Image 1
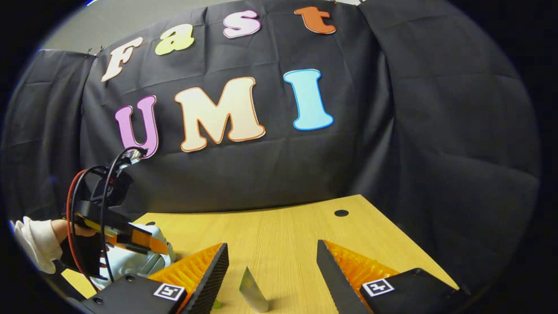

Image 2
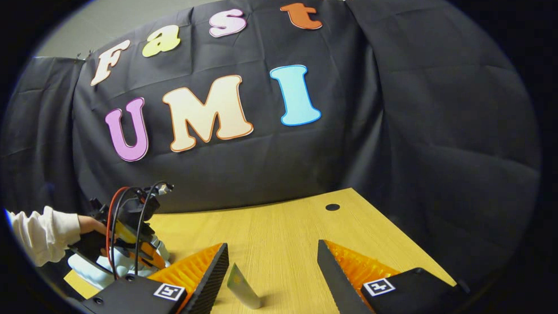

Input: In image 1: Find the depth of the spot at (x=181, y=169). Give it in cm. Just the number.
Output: 68.6
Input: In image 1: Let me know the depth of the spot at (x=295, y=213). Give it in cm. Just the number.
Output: 66.3
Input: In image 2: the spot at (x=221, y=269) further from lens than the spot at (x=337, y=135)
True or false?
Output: False.
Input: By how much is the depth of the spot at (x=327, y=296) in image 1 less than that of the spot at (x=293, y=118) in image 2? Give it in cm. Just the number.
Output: 44.8
